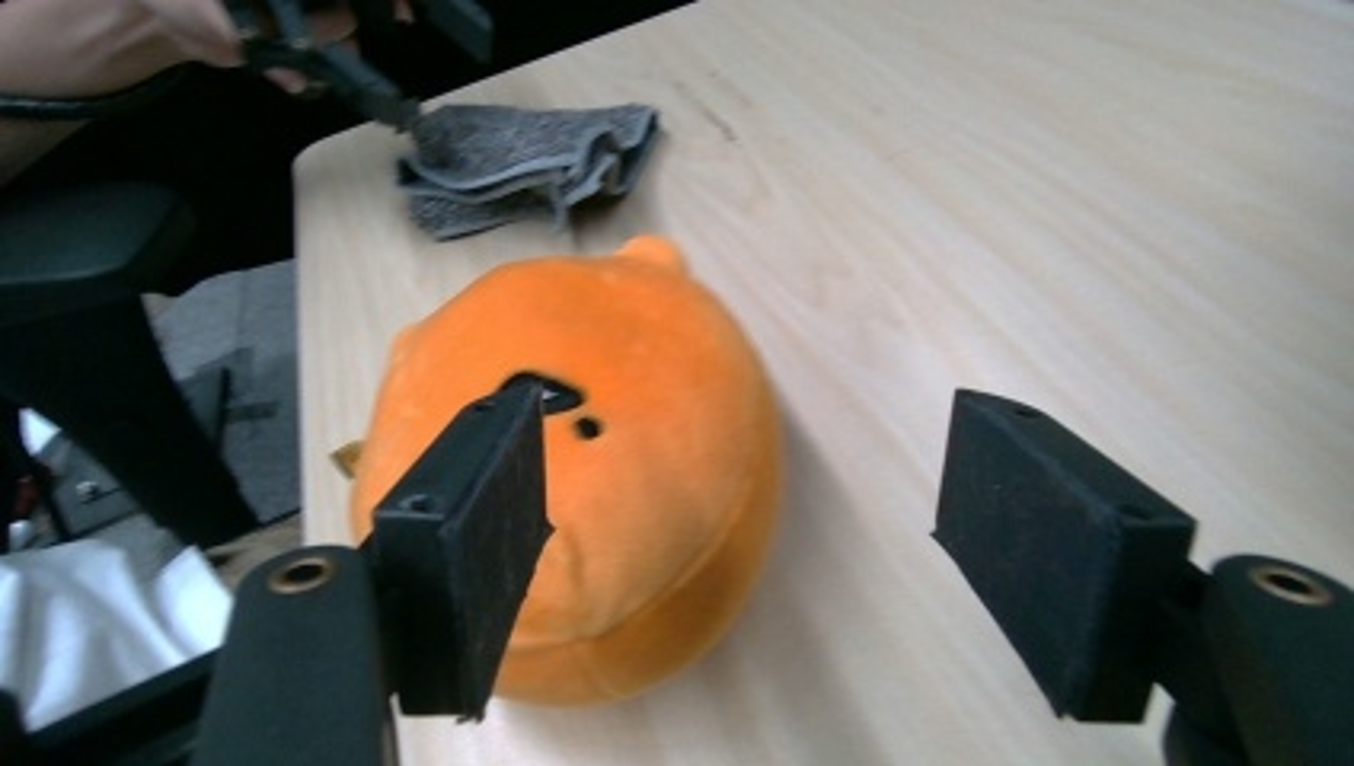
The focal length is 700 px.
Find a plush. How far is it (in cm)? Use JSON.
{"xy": [621, 432], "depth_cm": 16.1}
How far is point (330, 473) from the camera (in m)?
0.300
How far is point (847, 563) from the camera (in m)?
0.230
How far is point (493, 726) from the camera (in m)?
0.217
